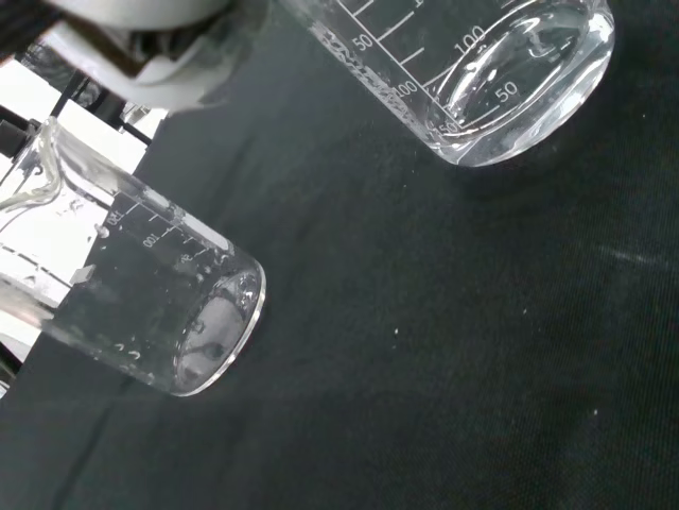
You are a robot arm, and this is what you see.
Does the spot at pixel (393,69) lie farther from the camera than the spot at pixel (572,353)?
yes
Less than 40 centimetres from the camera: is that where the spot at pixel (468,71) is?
yes
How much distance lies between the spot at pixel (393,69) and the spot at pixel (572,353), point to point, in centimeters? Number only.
8.8
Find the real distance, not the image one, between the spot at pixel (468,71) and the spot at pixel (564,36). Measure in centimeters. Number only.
2.7
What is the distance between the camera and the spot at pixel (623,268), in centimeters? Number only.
13.8
